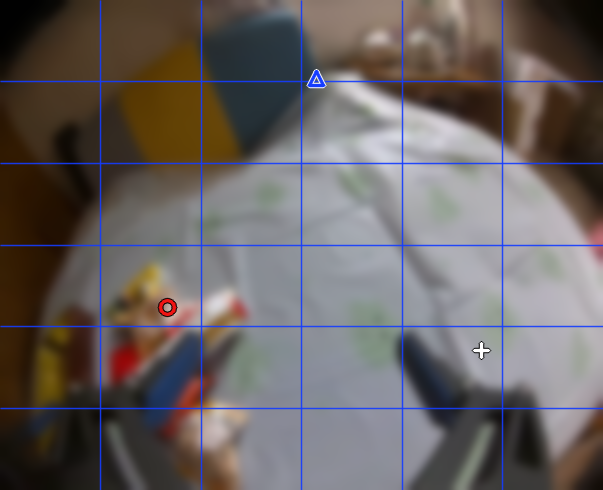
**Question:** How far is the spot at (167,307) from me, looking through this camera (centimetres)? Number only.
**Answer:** 23.4

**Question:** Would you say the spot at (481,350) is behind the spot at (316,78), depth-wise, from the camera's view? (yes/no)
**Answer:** No

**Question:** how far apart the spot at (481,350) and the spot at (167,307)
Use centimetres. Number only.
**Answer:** 32.8

